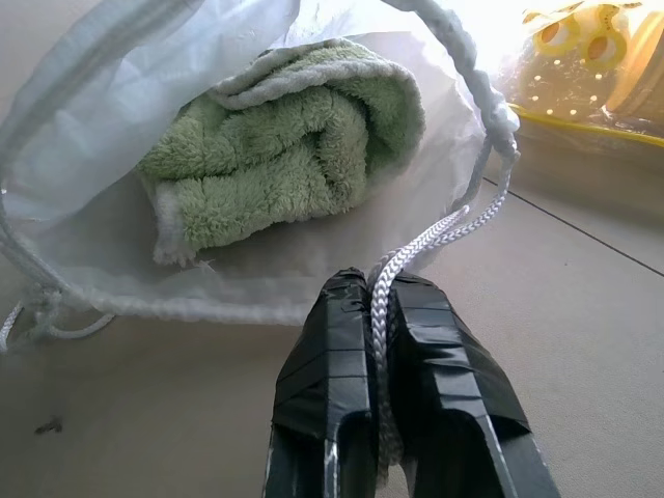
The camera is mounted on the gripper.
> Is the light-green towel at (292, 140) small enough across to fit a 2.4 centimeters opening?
No
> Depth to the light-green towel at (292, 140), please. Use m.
I'd estimate 0.151 meters.
